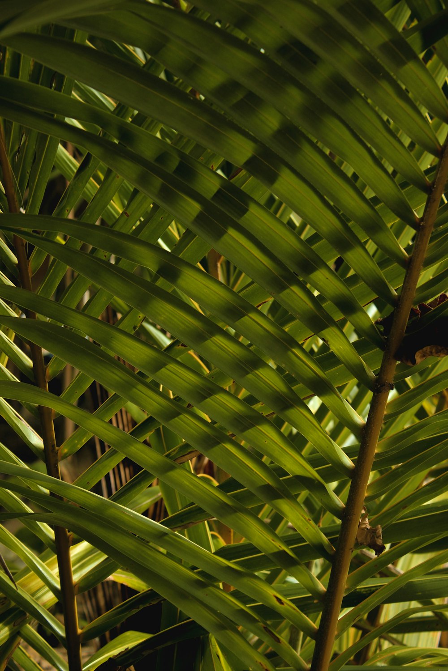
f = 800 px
Query: Which has more distance from the camera: the dry leaf fragment at (370, 535) or the spot at (260, 125)?
Result: dry leaf fragment at (370, 535)
Query: Please estimate how far the spot at (290, 256) lies from the dry leaf fragment at (370, 535). In cm, please. Leave out the unit.
Result: 29.7
Query: i need the depth for the spot at (290, 256)
In cm, please. Leave out the unit.
Result: 74.9
Query: What's the range from the camera to the spot at (287, 173)? In cm, please. Leave out the unit.
Result: 71.9
Query: How far back from the lens is the spot at (254, 375)? In cm, please. Leave out the unit.
Result: 77.6
Query: Please estimate how far the spot at (287, 173) lies from the spot at (260, 125). In cm, please. Leave out the unit.
Result: 5.5
